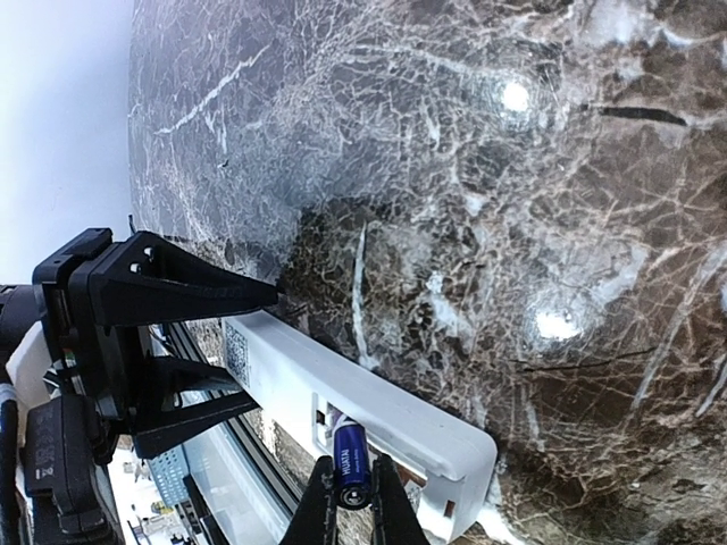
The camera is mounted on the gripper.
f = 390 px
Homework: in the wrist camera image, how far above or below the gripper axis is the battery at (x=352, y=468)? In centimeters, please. up by 0.4
